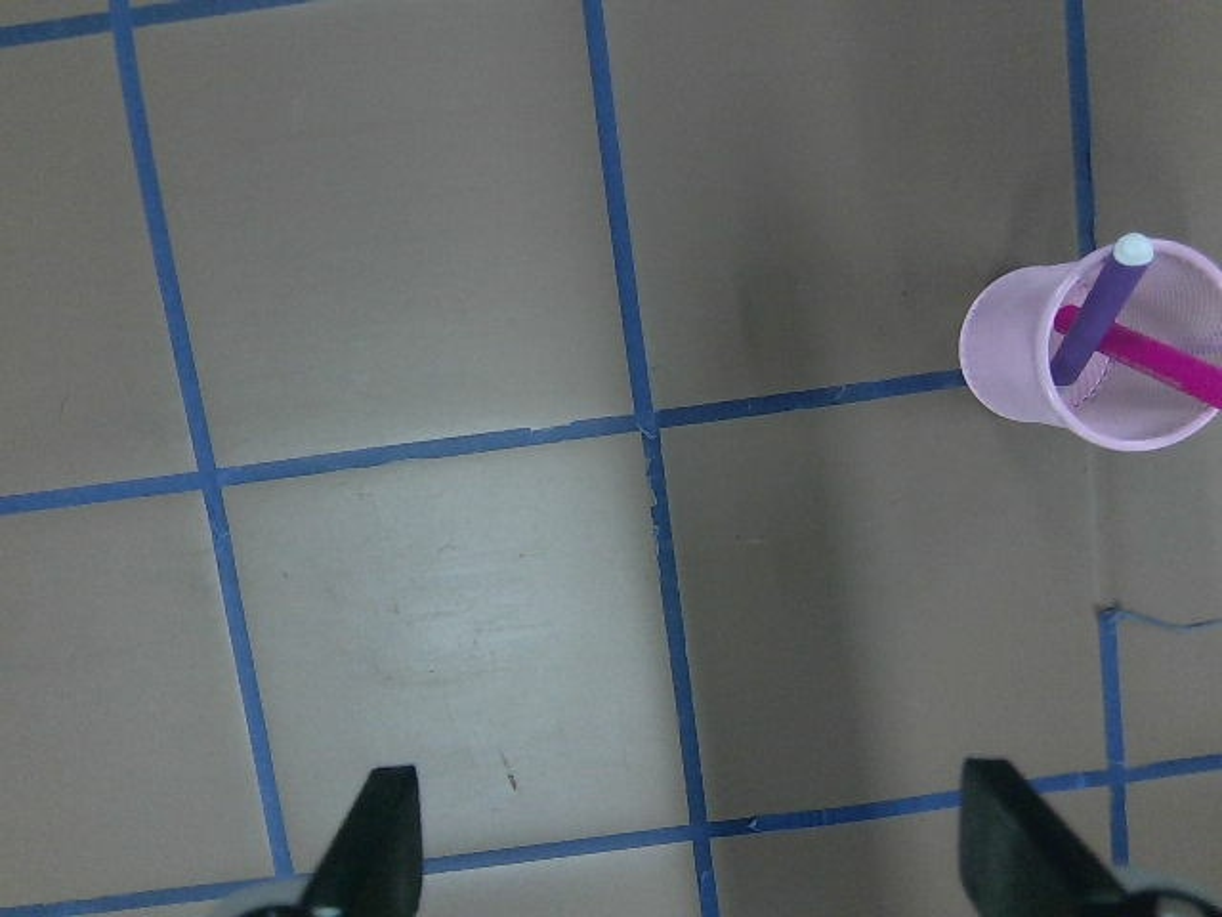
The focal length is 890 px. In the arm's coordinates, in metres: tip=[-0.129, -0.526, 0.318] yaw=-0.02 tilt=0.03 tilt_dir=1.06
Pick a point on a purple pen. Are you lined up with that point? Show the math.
Purple pen: pixel (1131, 256)
Spot straight below the gripper: (636, 512)
Offset right in the picture ≈ 0.197 m
Offset up in the picture ≈ 0.118 m
Picture right, in the arm's axes = (cos(yaw), sin(yaw)) = (cos(-0.02), sin(-0.02)) = (1.000, -0.020)
Picture up, in the arm's axes = (-sin(yaw), cos(yaw)) = (0.020, 1.000)
Move = offset right × picture right + offset up × picture up = 0.197 × (1.000, -0.020) + 0.118 × (0.020, 1.000) = (0.199, 0.114) m
Target = tip + move = (-0.129, -0.526) + (0.199, 0.114) = (0.070, -0.412) m
Distance to move = √(0.199² + 0.114²) = 0.229 m
Lined up (within 0.02 m)? 0.229 ≥ 0.02, so no
